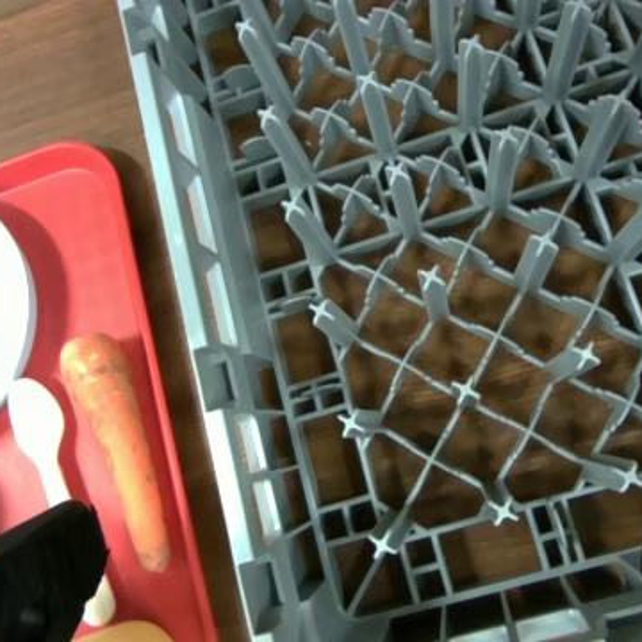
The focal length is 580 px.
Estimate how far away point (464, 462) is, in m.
0.326
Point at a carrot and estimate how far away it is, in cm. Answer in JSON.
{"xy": [95, 364], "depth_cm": 33.9}
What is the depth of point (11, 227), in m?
0.405
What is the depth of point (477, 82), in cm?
30.0
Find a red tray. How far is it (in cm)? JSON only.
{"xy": [50, 189], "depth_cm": 40.4}
